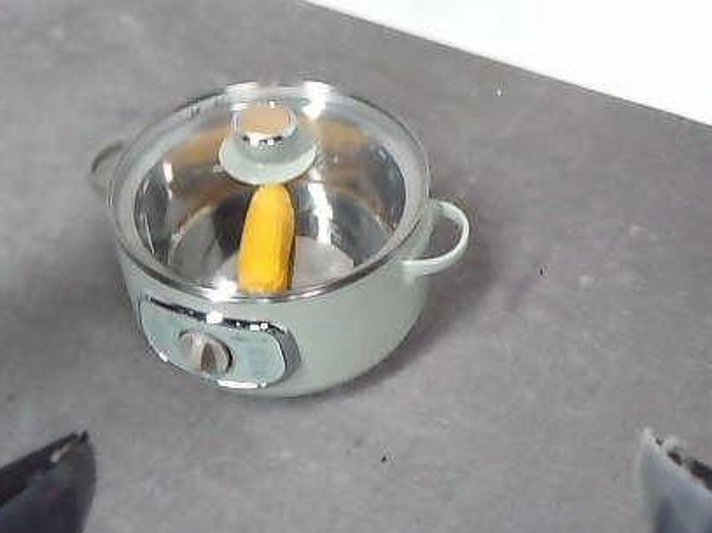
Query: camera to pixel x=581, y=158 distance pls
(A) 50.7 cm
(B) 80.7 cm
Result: B
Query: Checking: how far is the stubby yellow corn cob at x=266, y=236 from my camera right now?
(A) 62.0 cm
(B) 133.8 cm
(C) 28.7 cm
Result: A
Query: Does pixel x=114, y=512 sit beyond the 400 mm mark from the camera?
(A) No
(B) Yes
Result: B
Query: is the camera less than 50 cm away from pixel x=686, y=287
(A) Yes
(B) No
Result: B
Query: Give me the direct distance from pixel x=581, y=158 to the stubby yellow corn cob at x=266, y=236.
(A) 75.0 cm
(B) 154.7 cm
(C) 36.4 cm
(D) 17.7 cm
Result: C
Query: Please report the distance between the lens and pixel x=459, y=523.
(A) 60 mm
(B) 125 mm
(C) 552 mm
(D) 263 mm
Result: C
